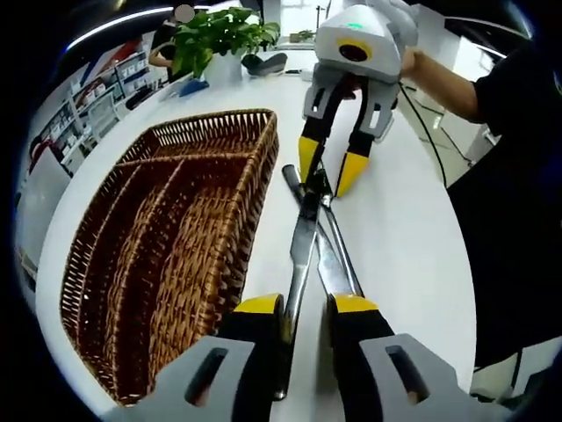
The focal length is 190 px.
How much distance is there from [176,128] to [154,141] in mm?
63

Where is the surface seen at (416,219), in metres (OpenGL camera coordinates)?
(0.130, -0.002, -0.175)

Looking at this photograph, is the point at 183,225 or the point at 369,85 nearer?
the point at 369,85

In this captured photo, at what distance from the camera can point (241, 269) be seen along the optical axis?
5.29 inches

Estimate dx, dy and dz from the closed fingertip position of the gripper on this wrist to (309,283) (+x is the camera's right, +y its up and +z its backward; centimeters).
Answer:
(1.1, -0.2, -1.8)

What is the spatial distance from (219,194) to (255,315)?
0.462 feet

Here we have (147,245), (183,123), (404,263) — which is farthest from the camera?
(183,123)

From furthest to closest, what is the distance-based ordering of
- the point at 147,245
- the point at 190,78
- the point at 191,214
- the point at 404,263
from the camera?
1. the point at 190,78
2. the point at 191,214
3. the point at 404,263
4. the point at 147,245

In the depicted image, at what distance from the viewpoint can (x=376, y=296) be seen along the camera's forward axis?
13.4cm

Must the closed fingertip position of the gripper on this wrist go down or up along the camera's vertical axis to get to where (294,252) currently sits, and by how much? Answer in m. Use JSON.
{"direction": "up", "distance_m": 0.020}

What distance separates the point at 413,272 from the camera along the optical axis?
0.469 ft

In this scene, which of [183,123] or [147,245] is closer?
[147,245]

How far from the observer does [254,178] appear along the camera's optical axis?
15.0 cm

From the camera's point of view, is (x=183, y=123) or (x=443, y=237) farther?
(x=183, y=123)

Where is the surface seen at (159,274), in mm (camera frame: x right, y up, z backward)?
(-128, -53, -130)

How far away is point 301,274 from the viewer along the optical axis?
146 millimetres

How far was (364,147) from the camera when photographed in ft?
0.518

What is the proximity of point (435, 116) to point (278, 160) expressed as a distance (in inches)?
120.91

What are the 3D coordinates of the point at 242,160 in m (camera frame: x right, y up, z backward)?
(-0.051, 0.051, -0.158)

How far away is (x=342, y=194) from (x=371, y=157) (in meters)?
0.085

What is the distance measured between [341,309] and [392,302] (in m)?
0.077

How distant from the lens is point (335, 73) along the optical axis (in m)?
0.136

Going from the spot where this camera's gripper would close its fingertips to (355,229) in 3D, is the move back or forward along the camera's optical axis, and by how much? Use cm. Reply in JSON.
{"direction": "forward", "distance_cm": 4.5}

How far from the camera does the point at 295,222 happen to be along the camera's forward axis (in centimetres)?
17.4

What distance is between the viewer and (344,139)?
25.4cm

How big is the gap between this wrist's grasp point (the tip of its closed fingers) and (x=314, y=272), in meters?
0.028

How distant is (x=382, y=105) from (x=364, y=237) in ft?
0.421
